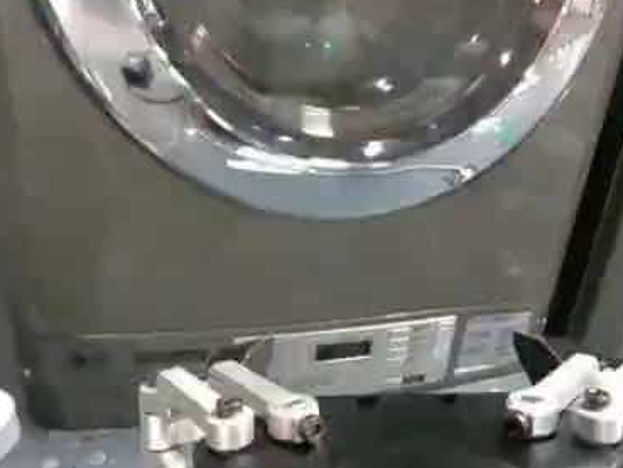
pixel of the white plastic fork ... no white plastic fork visible
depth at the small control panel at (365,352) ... 0.699 meters
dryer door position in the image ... (341,152)
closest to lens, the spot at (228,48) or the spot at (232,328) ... the spot at (228,48)
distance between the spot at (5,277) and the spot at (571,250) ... 0.693 meters
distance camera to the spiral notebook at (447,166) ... spiral notebook not found
